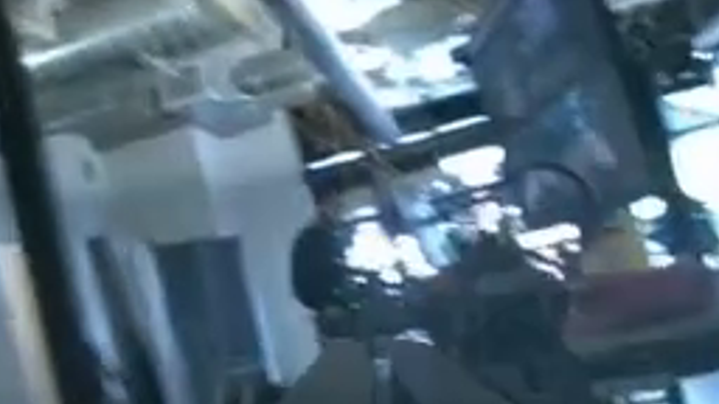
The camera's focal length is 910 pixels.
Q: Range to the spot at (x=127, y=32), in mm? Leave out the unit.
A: 4498
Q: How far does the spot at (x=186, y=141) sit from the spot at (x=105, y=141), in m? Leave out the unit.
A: 0.424
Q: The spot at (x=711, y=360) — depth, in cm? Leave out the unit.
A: 107.8
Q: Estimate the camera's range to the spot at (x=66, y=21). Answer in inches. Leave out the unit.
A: 174.3
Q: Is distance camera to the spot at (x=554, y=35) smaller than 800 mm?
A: no
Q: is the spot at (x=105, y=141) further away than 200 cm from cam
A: yes
